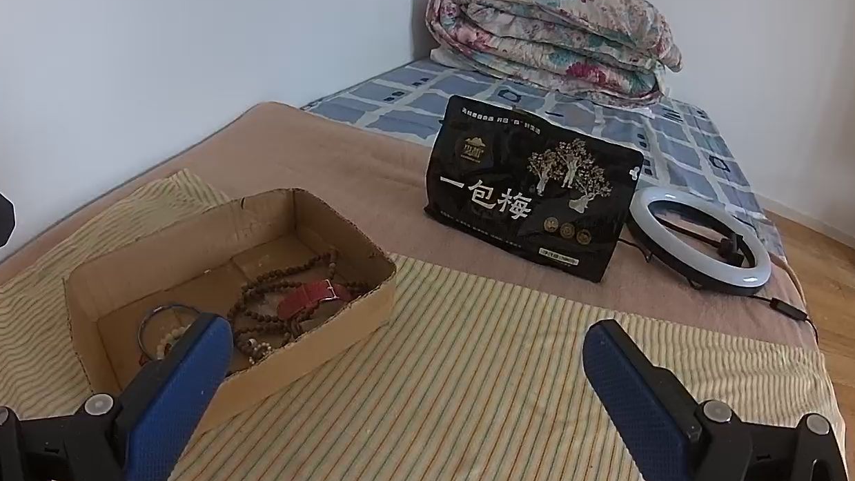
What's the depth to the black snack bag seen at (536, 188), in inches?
about 18.0 in
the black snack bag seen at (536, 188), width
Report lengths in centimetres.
about 15.0 cm
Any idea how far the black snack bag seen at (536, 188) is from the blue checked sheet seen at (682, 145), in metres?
about 0.747 m
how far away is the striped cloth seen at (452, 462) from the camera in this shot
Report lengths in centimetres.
about 25.8 cm
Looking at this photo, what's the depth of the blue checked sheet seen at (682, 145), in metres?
about 0.923 m
